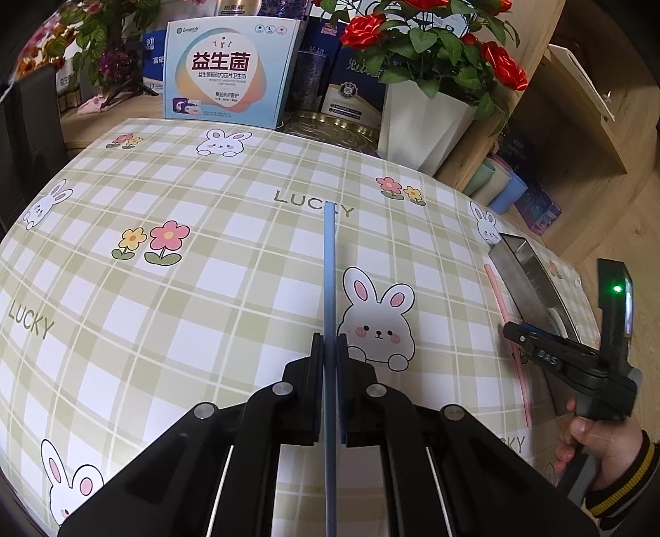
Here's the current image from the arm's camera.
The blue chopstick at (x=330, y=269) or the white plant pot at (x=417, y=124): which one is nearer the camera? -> That's the blue chopstick.
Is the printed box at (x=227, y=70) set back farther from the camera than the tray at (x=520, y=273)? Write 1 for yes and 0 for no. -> 1
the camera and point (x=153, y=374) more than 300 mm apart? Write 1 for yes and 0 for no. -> 0
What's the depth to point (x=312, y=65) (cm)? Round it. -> It's 42 cm away.
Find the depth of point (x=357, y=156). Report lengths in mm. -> Roughly 388 mm.
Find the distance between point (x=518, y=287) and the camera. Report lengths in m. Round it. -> It's roughly 0.28 m from the lens.
